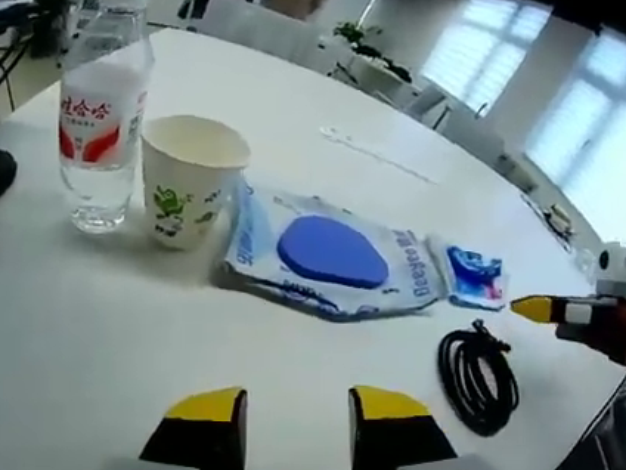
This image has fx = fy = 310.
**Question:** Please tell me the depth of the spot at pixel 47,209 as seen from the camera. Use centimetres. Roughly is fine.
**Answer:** The camera sees the spot at pixel 47,209 at a depth of 18 cm.

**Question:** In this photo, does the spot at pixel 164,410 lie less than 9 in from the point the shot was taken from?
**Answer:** Yes

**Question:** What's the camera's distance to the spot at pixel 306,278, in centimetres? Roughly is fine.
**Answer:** Relative to the camera, the spot at pixel 306,278 sits at a depth of 25 cm.

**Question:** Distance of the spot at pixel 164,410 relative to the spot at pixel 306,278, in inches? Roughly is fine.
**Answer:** Going straight from the spot at pixel 306,278 to the spot at pixel 164,410 covers 6 in.

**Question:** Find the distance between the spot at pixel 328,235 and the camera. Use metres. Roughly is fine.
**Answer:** From where the picture was taken, the spot at pixel 328,235 is about 0.29 m away.

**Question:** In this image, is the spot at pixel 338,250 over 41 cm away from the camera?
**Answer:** No

